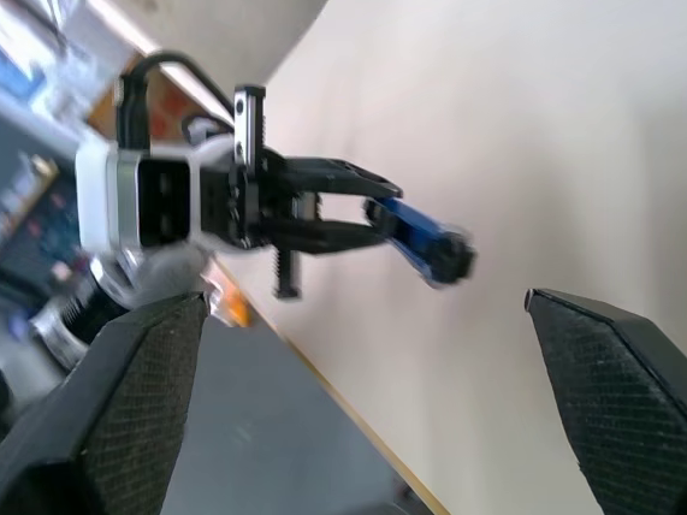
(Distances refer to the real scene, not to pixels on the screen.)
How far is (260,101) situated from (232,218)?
0.06 metres

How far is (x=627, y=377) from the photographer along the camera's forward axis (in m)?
0.07

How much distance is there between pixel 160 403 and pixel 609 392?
70 millimetres

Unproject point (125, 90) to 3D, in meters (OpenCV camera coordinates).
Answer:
(-0.090, -0.069, 0.198)

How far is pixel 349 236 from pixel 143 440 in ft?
0.50

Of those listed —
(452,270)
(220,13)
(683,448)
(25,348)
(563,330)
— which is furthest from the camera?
(220,13)

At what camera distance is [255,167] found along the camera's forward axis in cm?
22.9

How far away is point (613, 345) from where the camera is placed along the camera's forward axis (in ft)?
0.23

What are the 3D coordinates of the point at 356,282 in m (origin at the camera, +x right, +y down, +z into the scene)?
(0.009, 0.017, 0.336)

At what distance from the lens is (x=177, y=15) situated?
0.90m

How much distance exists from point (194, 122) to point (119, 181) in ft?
0.43

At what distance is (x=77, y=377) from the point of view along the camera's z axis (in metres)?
0.06

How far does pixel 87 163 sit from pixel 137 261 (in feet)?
0.44

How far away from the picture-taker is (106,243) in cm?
19.5

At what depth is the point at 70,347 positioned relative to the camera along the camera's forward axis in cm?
33.1

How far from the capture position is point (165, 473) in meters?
0.08

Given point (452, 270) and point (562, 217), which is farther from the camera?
point (562, 217)

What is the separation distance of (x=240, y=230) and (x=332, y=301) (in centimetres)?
12.9

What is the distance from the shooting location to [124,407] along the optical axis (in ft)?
0.21

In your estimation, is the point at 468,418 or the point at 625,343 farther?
the point at 468,418

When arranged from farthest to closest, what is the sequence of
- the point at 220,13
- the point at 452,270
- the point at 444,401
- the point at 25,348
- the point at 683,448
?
the point at 220,13 → the point at 25,348 → the point at 444,401 → the point at 452,270 → the point at 683,448

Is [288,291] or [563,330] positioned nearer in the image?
[563,330]

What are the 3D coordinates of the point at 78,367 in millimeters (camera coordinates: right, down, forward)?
(-37, 15, 66)
